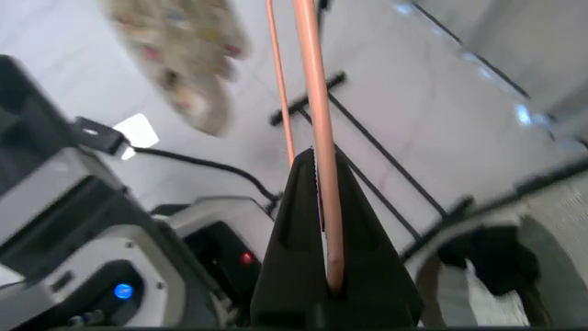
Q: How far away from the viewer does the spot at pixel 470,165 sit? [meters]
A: Somewhere near 1.19 m.
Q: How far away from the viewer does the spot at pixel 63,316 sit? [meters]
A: Somewhere near 0.34 m.
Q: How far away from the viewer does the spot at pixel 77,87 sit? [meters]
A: Somewhere near 1.26 m.
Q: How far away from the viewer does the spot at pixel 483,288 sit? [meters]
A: Somewhere near 0.65 m.
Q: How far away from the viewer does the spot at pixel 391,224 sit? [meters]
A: Somewhere near 1.09 m.
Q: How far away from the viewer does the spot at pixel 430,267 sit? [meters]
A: Somewhere near 0.94 m.
